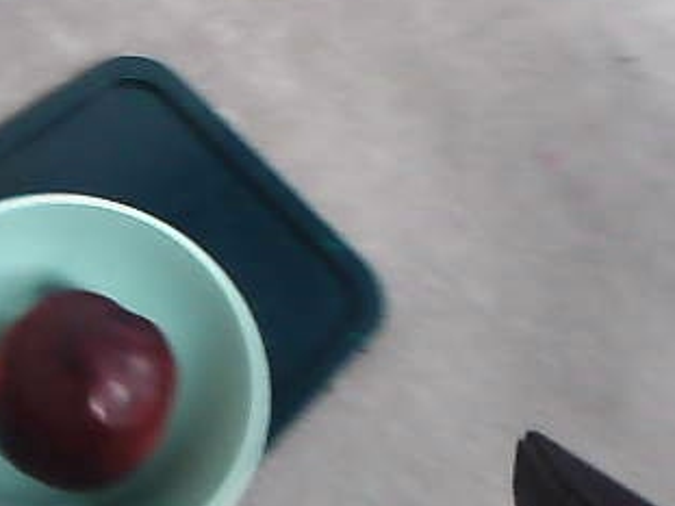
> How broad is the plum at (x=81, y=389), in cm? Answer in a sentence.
The width of the plum at (x=81, y=389) is 6.2 centimetres.
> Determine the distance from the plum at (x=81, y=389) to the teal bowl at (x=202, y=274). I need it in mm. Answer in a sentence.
Going straight from the plum at (x=81, y=389) to the teal bowl at (x=202, y=274) covers 62 millimetres.
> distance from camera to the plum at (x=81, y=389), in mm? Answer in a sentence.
The camera is separated from the plum at (x=81, y=389) by 303 millimetres.
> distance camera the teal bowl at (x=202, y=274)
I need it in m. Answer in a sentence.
Seen from the camera, the teal bowl at (x=202, y=274) lies at a depth of 0.340 metres.
